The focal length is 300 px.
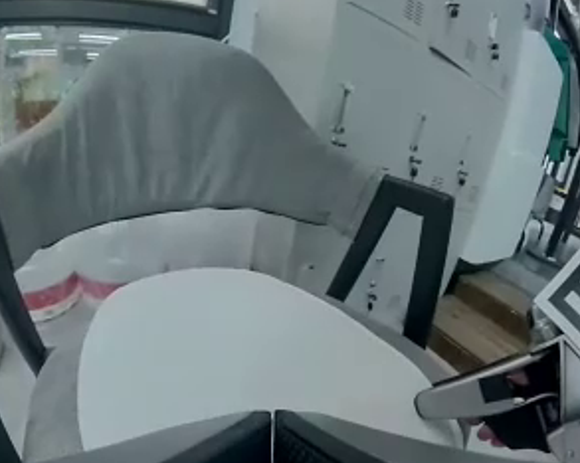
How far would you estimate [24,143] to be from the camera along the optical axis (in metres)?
0.24

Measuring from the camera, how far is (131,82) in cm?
36.7

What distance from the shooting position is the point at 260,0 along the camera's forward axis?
861 mm

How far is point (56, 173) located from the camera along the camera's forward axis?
0.28 meters

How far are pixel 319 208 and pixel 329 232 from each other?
0.33m

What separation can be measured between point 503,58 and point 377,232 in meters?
1.08

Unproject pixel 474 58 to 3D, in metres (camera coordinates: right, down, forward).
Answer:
(0.612, -0.585, 0.862)

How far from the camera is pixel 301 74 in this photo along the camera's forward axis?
70.2 cm

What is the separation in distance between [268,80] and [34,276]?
2.382ft

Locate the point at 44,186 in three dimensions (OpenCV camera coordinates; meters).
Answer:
(-0.264, -0.055, 0.267)

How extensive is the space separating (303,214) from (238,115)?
19.4 cm

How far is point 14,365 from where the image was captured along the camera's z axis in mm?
632

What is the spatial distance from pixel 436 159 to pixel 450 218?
678mm

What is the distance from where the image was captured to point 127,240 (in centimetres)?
75.4

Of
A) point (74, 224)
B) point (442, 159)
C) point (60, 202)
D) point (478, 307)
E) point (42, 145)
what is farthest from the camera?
point (478, 307)

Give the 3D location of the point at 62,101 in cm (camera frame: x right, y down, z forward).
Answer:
(-27.5, -16.7, 30.1)

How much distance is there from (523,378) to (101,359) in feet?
1.18

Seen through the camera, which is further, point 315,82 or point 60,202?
point 315,82

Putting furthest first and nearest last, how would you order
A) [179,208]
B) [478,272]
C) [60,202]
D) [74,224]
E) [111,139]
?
[478,272] → [179,208] → [111,139] → [74,224] → [60,202]

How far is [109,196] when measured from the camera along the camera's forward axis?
0.37m

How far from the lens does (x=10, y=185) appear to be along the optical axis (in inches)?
8.38

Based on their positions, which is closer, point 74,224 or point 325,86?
point 74,224

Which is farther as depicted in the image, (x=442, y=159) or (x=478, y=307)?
(x=478, y=307)
